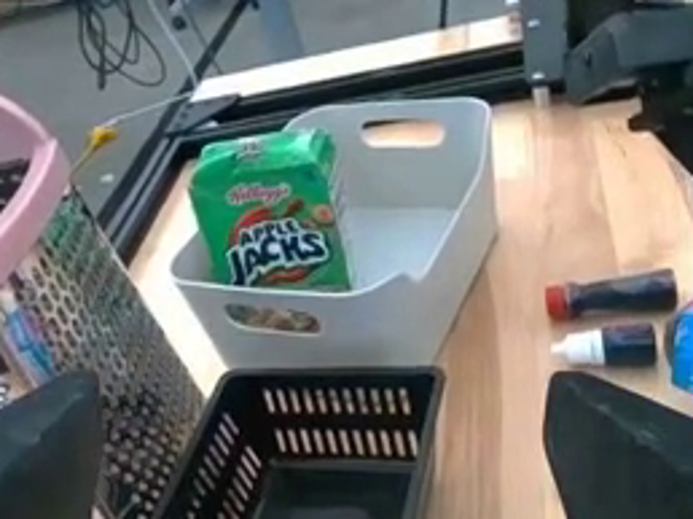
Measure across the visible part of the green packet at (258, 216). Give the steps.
Actual span ≈ 7.8 cm
Edges: (200, 224), (342, 207)
Apparent span = √((342 - 200)² + (224 - 207)²) = 143 px
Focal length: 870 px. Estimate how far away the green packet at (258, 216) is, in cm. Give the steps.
Distance = focal length · actual span / apparent span = 870 · 7.8 / 143 = 47.5 cm
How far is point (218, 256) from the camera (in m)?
0.485
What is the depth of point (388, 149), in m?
0.599
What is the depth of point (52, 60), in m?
3.826
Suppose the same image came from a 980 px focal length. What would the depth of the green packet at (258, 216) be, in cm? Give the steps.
Distance = focal length · actual span / apparent span = 980 · 7.8 / 143 = 53.5 cm
